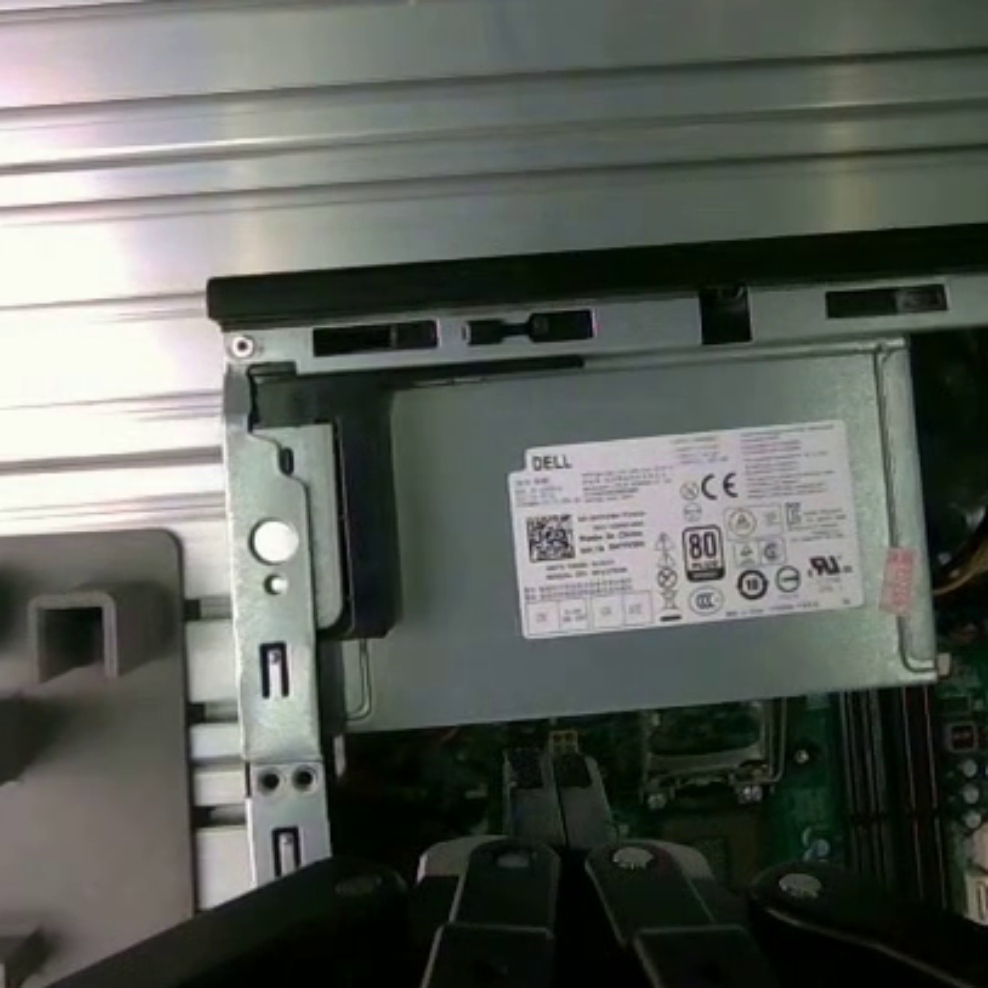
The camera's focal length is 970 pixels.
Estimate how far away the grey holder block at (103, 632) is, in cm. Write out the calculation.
Physical size ≈ 5.0 cm
Edge pixels: (32, 640), (167, 625)
Size in the image = √((167 − 32)² + (640 − 625)²) = 136 px
Depth = focal length × physical size / size in the image = 970 × 5.0 / 136 = 35.7 cm
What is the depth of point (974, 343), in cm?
22.3
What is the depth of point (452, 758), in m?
0.35
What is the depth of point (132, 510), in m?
0.37
